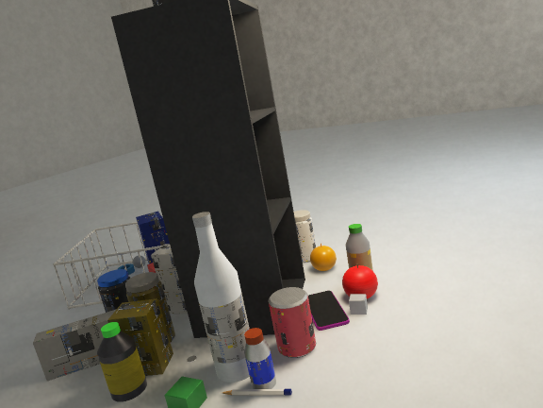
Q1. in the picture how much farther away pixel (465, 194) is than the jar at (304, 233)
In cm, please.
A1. 33.7 centimeters

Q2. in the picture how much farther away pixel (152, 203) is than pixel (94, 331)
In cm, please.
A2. 134.1 centimeters

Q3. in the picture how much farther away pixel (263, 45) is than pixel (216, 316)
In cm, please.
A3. 20.9 centimeters

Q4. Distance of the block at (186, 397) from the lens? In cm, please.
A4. 70.3 centimeters

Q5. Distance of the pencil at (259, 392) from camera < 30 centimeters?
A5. no

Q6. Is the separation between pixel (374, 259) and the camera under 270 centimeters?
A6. yes

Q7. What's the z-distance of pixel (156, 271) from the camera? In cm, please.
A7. 103.4 centimeters

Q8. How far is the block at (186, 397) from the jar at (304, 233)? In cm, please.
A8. 57.3 centimeters

